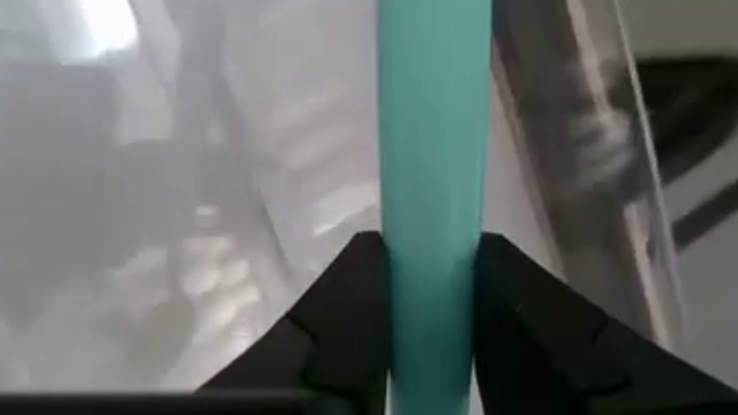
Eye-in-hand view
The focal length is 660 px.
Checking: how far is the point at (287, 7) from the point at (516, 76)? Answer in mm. 91
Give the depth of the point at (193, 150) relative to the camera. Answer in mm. 196
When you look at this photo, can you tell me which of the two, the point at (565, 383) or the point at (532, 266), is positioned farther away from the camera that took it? point at (532, 266)
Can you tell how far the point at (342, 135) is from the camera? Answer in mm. 217
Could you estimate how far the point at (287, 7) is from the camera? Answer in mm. 204
